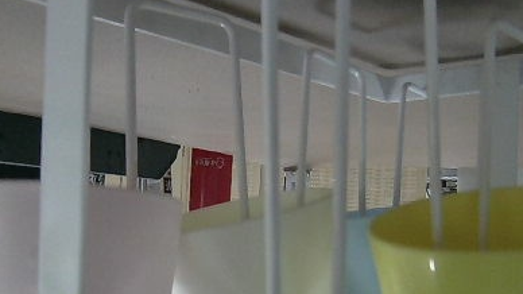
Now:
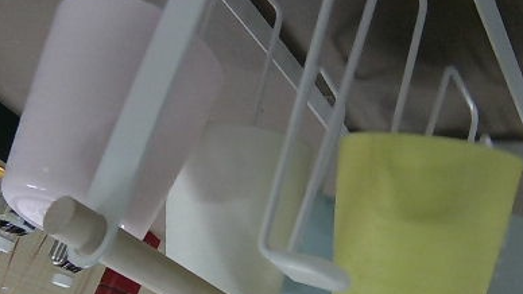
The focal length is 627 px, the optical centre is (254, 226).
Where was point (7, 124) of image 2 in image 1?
[24, 127]
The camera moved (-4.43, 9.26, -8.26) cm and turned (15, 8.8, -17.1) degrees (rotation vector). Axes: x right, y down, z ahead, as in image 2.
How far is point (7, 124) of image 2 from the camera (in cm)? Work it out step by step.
Match in image 1: (24, 127)
Lens distortion: small
With the camera's turn undone = (24, 127) rotated by (-15, -8.8, 17.1) degrees = (-68, 208)
Disparity in y = 208 - 124 = 84 px
Pixels from centre = 208 - 226 = -18 px
Depth = (focal length * move down - pixels from centre * move ahead) / disparity = (627 * 9.26 - (-18) * (-8.26)) / 84 = (5806.02 - 148.68) / 84 = 5657.34 / 84 = 67.3 cm
